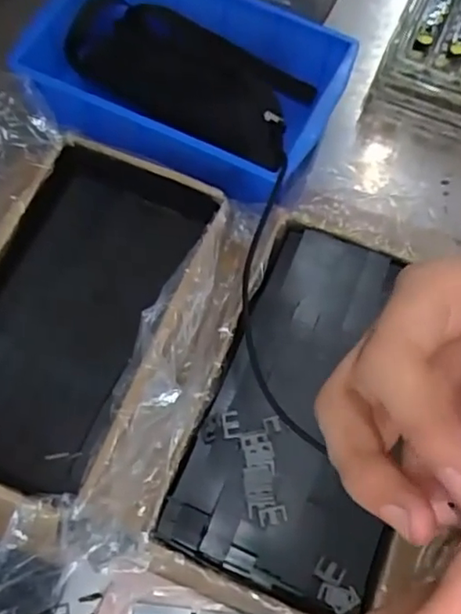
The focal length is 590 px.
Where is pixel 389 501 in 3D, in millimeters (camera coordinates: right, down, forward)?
(46, 56, 169)

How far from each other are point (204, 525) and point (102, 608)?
0.127 m

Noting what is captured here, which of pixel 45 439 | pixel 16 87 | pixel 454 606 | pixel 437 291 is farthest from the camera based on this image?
pixel 16 87

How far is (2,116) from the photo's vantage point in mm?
637

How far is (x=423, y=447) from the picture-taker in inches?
6.57

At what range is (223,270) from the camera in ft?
2.147

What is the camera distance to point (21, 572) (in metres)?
0.510

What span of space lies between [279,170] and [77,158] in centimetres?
23.3

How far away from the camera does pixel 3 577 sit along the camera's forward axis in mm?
506

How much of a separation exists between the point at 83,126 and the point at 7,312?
0.237 metres

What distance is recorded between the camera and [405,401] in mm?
174

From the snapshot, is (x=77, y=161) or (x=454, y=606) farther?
(x=77, y=161)

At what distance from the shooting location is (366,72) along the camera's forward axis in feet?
2.742

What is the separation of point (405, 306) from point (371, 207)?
52.5cm

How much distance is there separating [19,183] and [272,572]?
1.544 ft

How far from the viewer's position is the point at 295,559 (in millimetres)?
514

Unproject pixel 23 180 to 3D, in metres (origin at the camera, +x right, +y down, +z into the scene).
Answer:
(-0.225, -0.138, 0.639)

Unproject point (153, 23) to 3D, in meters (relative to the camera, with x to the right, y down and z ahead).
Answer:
(-0.099, -0.366, 0.771)

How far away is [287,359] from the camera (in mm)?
591

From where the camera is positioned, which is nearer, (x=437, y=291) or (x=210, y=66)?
(x=437, y=291)

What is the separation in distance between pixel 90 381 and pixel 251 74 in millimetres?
451

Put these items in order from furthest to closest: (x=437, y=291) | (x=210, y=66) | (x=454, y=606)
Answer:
(x=210, y=66) > (x=437, y=291) > (x=454, y=606)

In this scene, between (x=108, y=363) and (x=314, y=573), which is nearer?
(x=314, y=573)
